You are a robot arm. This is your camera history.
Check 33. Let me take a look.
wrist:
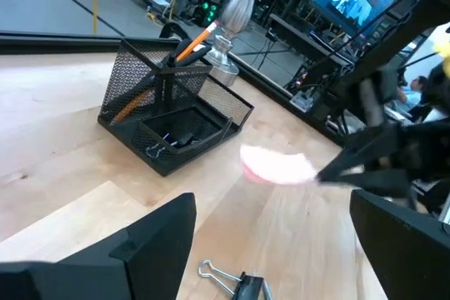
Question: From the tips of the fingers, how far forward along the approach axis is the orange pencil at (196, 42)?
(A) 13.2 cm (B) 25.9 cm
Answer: B

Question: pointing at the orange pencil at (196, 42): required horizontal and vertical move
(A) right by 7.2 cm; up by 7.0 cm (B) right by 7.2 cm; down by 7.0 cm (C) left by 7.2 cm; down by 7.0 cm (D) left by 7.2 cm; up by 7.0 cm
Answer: D

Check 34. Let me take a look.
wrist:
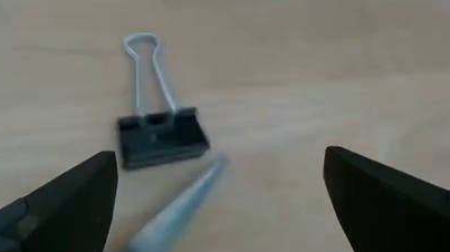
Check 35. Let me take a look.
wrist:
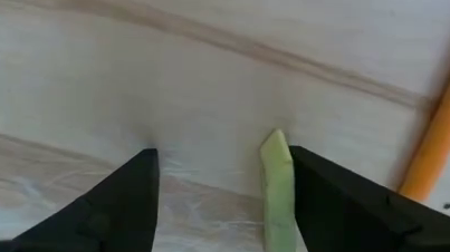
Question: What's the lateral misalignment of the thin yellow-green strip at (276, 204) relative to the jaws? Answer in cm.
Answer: right by 1.6 cm

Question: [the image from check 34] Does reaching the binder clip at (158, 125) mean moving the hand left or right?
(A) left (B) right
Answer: A

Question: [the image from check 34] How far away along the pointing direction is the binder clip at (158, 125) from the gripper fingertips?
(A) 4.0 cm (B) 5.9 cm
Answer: A

